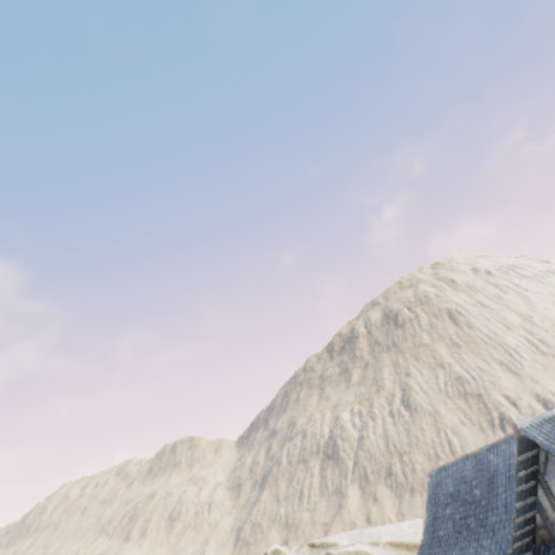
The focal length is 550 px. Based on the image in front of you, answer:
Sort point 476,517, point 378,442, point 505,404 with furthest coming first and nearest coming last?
point 378,442, point 505,404, point 476,517

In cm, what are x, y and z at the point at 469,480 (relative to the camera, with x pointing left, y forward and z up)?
(-652, 1929, -683)

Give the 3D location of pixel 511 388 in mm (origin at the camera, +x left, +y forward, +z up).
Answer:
(-31310, 75546, -14731)

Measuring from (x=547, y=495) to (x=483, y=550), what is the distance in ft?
11.4

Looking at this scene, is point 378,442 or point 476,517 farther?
point 378,442

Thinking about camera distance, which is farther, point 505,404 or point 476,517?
point 505,404

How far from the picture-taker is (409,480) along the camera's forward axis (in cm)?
7075

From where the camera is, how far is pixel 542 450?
14.7 meters

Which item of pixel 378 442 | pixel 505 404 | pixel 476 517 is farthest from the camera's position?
pixel 378 442

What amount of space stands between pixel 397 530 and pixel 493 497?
20.8 m

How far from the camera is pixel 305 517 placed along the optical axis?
7675cm

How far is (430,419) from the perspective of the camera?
3071 inches

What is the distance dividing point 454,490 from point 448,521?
3.44 ft

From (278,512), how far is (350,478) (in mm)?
12294

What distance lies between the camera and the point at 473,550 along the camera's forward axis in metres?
17.4

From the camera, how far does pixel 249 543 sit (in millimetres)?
79678

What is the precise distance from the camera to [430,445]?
7386 centimetres

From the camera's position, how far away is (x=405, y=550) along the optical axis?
34.4 m

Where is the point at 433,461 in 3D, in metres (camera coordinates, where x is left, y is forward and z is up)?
(-19.56, 71.10, -22.86)

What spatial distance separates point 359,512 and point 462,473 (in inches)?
2204

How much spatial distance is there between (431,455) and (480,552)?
2296 inches

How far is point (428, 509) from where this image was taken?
20.8 meters
